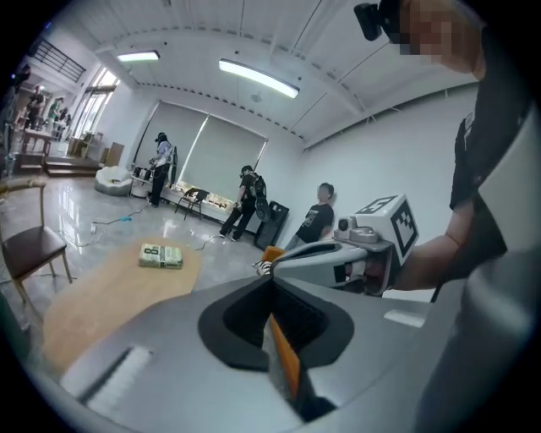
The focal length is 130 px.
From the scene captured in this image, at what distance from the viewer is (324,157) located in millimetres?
2308

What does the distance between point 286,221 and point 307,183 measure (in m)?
0.929

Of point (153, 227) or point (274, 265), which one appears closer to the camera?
point (274, 265)

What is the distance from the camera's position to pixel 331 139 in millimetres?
2229

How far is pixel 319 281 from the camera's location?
0.381 ft

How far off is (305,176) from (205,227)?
249.9 centimetres

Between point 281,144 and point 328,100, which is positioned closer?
point 328,100

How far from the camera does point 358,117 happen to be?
1.427 meters

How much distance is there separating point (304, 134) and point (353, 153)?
5.817 feet

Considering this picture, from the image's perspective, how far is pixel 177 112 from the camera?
253.4cm

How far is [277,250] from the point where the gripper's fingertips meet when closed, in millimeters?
1438

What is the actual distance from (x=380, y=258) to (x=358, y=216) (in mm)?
62

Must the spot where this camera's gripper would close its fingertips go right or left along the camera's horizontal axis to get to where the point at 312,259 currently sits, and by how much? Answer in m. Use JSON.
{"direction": "right", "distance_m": 0.035}

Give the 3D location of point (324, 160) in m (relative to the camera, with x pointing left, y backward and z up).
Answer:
(-1.048, -2.288, 1.056)

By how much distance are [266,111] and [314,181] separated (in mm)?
2065

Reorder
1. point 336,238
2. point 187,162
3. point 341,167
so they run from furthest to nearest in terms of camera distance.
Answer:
point 187,162
point 341,167
point 336,238

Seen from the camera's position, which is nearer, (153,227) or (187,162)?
(153,227)

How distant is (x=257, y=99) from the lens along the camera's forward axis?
178.0cm

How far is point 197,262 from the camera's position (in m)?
0.792

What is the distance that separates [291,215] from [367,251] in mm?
2668

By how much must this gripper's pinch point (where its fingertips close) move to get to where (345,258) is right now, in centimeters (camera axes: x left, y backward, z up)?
(-6.7, -0.5, 0.8)

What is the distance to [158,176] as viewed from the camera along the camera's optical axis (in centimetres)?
216.6

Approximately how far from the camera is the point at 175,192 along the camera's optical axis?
272.5cm

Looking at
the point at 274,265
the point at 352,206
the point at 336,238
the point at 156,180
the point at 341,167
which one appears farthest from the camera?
the point at 156,180

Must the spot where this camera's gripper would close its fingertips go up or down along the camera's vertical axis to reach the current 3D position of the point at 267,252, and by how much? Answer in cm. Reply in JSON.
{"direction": "down", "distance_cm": 40.2}

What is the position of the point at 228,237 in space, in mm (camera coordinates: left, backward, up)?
(915, -2675, -507)

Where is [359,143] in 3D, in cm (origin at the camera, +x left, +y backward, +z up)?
(-131.3, -151.7, 104.5)
